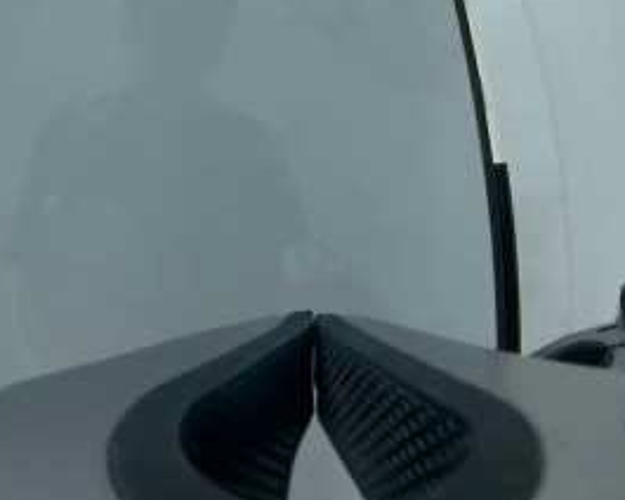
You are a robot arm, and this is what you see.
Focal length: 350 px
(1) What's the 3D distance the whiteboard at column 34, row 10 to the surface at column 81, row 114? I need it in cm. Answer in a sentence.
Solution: The direct distance between the whiteboard at column 34, row 10 and the surface at column 81, row 114 works out to 6.2 cm.
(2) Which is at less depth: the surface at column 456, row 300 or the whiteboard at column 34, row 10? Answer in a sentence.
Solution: Depth-wise, of the surface at column 456, row 300 and the whiteboard at column 34, row 10, the nearer is the whiteboard at column 34, row 10.
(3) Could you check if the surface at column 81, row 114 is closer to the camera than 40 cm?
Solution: Yep.
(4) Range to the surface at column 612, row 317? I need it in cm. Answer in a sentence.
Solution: From the lens, the surface at column 612, row 317 is about 61.7 cm away.
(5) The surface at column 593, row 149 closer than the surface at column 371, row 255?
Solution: Nope.
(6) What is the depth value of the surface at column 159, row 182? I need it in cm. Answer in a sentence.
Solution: The photo places the surface at column 159, row 182 at a depth of 17.6 cm.
